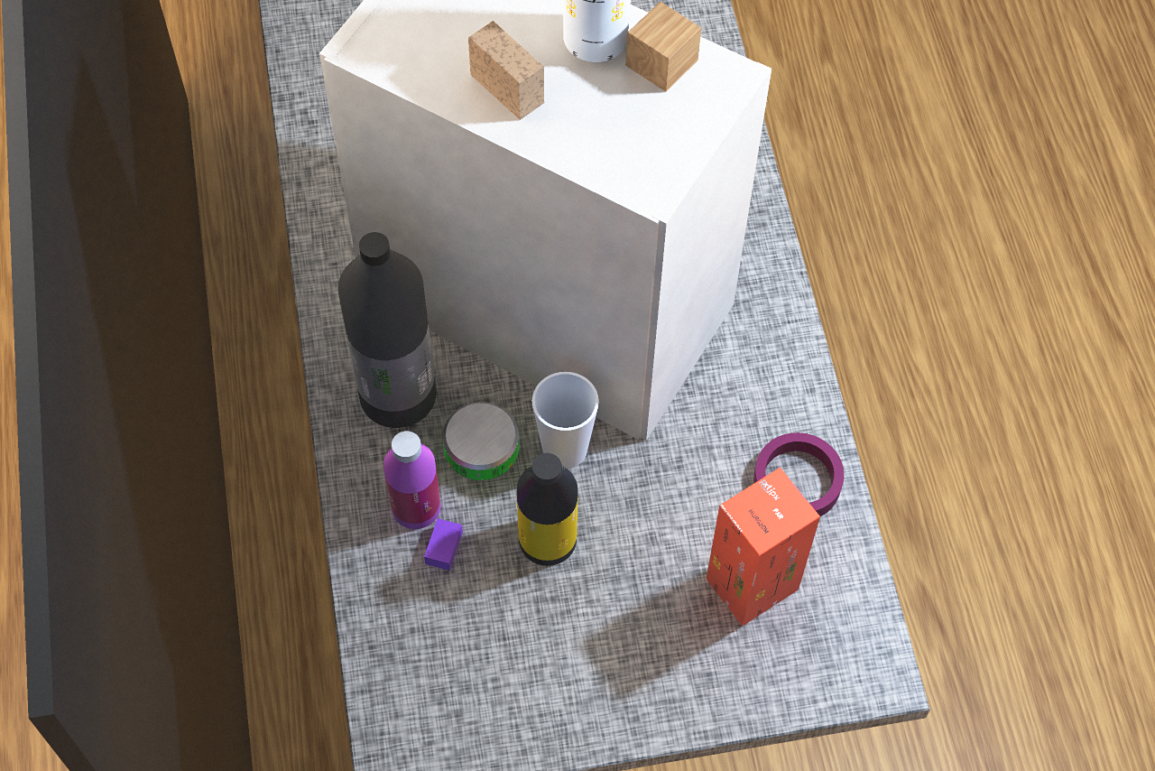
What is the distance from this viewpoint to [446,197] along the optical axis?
1.87m

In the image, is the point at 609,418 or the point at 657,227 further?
the point at 609,418

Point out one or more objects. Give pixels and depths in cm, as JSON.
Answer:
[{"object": "block", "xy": [443, 544], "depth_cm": 199.2}, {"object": "bottle", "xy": [547, 511], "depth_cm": 188.9}]

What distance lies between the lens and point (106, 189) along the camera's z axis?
2.21m

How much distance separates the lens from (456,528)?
2002 millimetres

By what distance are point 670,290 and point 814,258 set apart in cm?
147.5

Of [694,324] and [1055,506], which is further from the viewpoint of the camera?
[1055,506]

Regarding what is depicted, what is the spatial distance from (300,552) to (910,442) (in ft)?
3.38

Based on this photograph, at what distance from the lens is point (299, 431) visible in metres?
3.09

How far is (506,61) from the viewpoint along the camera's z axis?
1710mm

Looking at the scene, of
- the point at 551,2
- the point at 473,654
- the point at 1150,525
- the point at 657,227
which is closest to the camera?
the point at 657,227

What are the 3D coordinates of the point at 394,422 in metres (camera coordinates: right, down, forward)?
(-0.206, 0.042, 2.072)

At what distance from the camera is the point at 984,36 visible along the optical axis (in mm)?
3514

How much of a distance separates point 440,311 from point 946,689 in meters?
1.22

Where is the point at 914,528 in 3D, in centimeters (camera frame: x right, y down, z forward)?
(55.3, 23.4, 301.8)

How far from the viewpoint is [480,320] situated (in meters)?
2.05

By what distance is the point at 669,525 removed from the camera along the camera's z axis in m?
2.03

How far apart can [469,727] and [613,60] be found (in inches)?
27.48
